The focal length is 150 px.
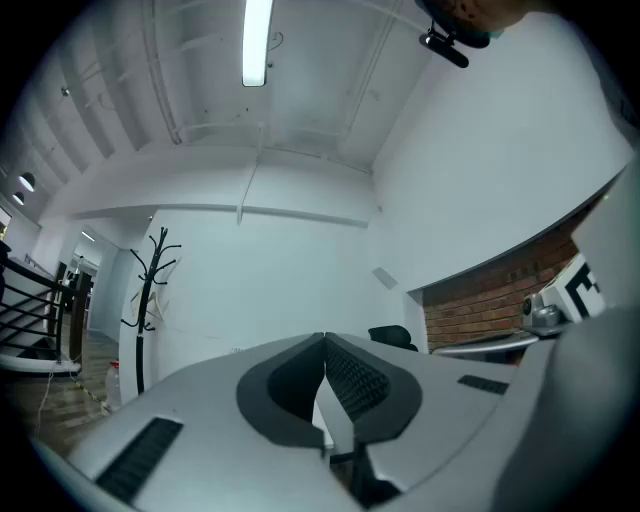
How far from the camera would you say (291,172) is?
1568 millimetres

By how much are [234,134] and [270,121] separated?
0.642m

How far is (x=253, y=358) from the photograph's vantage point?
0.239ft

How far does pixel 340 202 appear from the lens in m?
1.504

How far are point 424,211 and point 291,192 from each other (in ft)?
3.956

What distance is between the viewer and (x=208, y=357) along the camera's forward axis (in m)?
0.802

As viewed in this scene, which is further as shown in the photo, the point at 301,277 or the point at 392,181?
the point at 392,181

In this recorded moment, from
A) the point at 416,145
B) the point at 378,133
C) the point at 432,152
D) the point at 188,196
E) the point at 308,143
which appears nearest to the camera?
the point at 432,152

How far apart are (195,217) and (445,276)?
2.101m

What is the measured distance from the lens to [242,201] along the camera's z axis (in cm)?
128.8

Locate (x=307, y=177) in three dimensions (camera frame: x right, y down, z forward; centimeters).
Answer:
(-16.3, -88.0, 157.3)

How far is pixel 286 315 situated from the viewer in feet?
3.426

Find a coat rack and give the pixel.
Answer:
(145, 292)

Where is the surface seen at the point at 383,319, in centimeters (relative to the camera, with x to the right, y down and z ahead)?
(51.1, 52.8, 115.9)

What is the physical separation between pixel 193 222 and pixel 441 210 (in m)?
2.062

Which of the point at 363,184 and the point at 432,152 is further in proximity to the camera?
the point at 363,184

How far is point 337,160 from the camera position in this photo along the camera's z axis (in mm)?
1773

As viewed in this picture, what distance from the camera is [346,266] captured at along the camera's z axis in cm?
129.4
